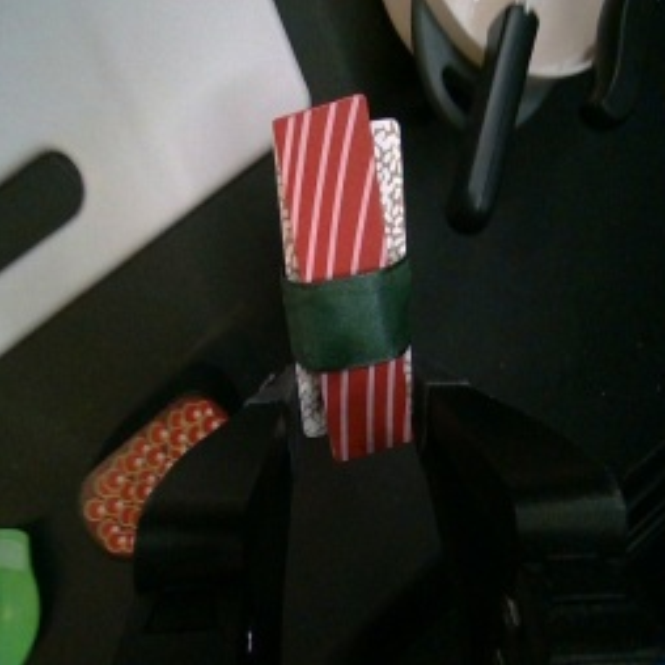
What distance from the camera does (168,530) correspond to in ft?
0.236

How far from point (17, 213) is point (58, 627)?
0.158 m

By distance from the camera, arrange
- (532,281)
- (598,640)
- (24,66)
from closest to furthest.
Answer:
(598,640) → (24,66) → (532,281)

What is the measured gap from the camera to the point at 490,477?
0.263 ft

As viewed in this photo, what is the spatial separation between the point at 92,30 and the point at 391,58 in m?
0.135

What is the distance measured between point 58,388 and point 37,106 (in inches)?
3.74

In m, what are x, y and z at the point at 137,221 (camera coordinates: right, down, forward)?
(-0.090, -0.038, 0.188)

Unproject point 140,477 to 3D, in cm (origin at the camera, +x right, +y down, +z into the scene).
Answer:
(-9.0, 5.1, 19.1)

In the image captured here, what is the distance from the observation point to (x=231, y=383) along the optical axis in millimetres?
211

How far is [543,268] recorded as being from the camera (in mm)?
244

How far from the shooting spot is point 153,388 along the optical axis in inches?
7.98

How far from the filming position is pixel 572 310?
0.252 meters

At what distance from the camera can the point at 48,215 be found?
0.591ft

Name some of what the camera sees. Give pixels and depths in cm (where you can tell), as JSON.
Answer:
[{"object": "white cutting board", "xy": [113, 103], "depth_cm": 18.0}, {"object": "black worktop", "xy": [155, 339], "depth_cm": 20.0}, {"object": "black handle", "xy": [488, 51]}, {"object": "dark green seaweed band", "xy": [346, 312]}]

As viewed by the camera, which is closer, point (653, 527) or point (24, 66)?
point (24, 66)

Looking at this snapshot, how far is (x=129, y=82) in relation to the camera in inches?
7.09

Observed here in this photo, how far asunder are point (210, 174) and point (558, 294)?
206mm

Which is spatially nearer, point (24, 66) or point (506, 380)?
point (24, 66)
